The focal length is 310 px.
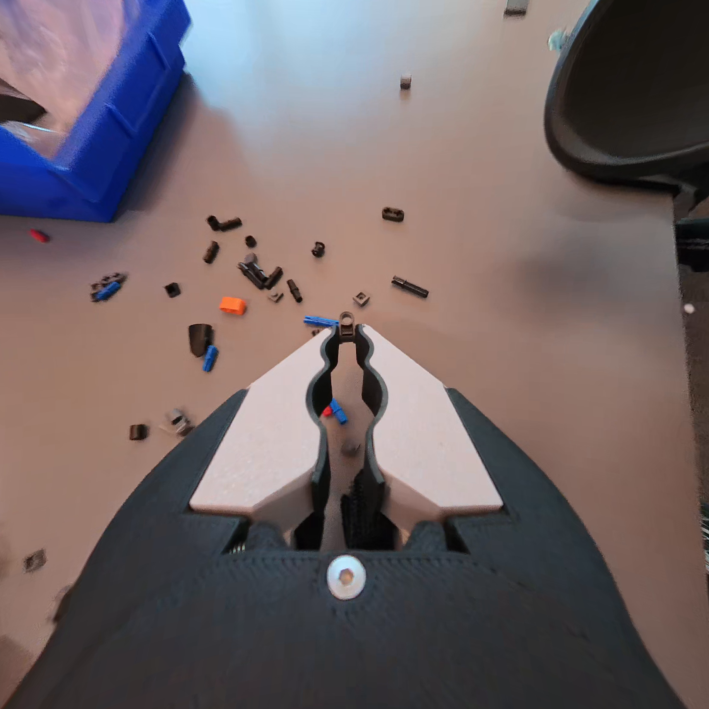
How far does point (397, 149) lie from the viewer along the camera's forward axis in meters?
0.242

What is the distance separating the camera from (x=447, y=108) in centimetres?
25.3

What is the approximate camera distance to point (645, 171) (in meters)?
0.125

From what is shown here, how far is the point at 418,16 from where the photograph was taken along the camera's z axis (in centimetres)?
29.6

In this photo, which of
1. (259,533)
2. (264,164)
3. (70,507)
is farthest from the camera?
(264,164)

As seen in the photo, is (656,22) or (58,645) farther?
(656,22)

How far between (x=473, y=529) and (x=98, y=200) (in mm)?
280

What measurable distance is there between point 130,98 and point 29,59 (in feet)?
0.301

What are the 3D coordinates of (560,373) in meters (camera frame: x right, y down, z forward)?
(0.114, 0.011, 0.175)

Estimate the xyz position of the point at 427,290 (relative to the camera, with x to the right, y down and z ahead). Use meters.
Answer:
(0.046, -0.040, 0.199)

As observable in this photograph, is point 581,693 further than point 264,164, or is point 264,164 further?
point 264,164

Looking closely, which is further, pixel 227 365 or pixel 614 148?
pixel 227 365

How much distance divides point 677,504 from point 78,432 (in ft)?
1.049

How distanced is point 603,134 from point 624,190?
107 mm

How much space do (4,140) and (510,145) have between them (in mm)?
311

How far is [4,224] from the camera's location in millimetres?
246

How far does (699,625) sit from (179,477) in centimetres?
21.5

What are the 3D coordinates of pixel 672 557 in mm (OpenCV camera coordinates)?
(143, 92, 142)

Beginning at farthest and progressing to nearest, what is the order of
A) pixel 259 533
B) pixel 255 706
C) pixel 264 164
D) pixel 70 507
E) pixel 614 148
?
pixel 264 164 → pixel 70 507 → pixel 614 148 → pixel 259 533 → pixel 255 706

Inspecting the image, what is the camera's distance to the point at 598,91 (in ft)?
0.458

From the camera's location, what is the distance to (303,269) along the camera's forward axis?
8.29 inches

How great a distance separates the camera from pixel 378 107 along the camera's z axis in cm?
25.9

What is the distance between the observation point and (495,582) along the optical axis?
1.90 inches
